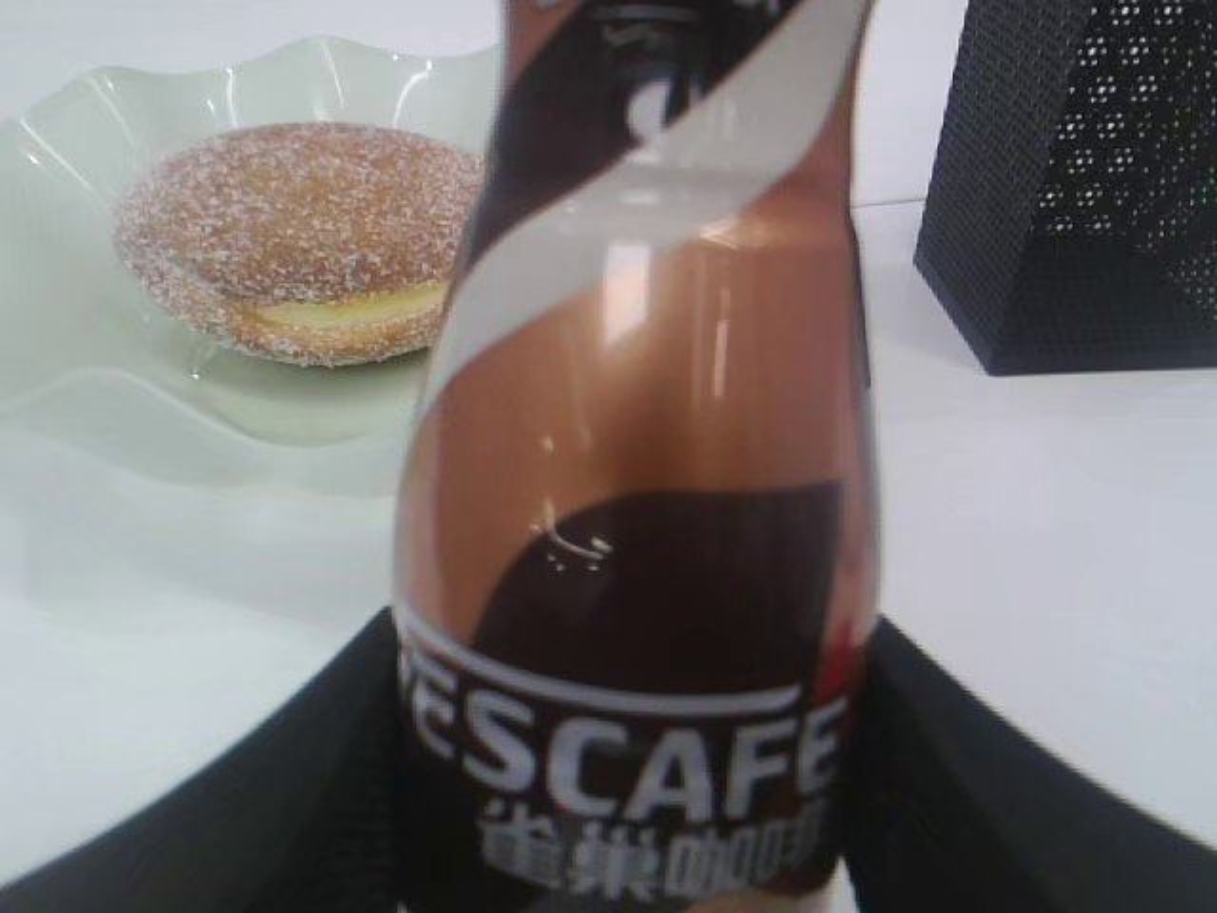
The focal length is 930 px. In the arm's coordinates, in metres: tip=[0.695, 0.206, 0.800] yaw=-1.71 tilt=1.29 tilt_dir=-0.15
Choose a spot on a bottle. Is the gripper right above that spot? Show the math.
Bottle: pixel (636, 598)
Where the gripper would land: (627, 672)
Error right in the image ≈ -0.001 m
Error up in the image ≈ -0.024 m, after correcting for the viewing angle (in raw pixels, the point is above the landing spot)
Image right, in the arm's axes = (cos(yaw), sin(yaw)) = (cos(-1.71), sin(-1.71)) = (-0.139, -0.990)
Image up, in the arm's axes = (-sin(yaw), cos(yaw)) = (0.990, -0.139)
Move = error right × image right + error up × image up = -0.001 × (-0.139, -0.990) + (-0.024) × (0.990, -0.139) = (-0.024, 0.004) m
New position = tip + move = (0.695, 0.206) + (-0.024, 0.004) = (0.671, 0.210) m
Distance to move = √((-0.024)² + 0.004²) = 0.024 m
Lined up (within 0.02 m)? 0.024 ≥ 0.02, so no
